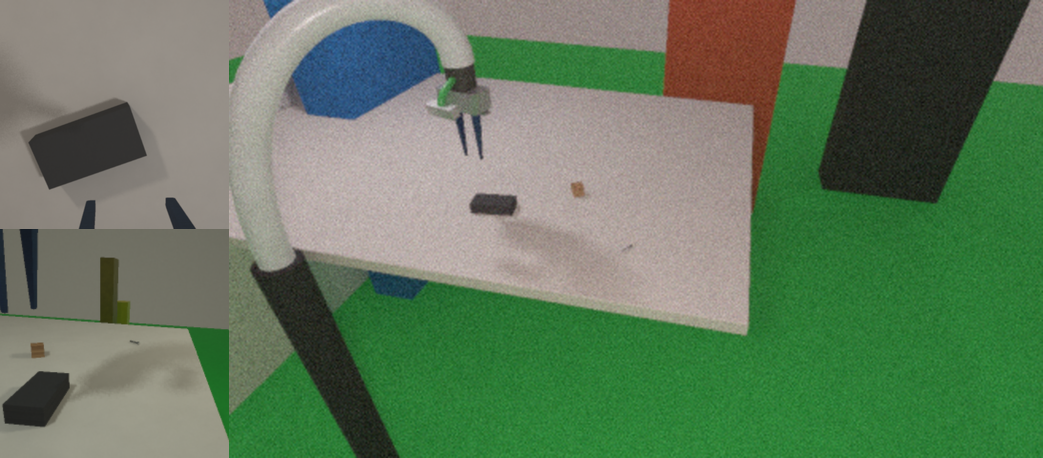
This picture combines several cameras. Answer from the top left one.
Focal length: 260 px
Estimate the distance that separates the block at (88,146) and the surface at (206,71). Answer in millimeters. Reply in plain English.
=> Looks like 136 mm.
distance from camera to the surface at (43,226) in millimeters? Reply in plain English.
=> Estimated at 286 mm.
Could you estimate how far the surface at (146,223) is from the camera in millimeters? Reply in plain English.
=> It's roughly 290 mm from the lens.
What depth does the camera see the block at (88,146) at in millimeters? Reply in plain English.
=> 243 mm or so.
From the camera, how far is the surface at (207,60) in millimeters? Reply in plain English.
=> That's 258 mm.
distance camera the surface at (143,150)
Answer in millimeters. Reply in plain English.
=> Its depth is about 246 mm.
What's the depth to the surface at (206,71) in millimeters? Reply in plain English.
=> The surface at (206,71) sits about 260 mm away.
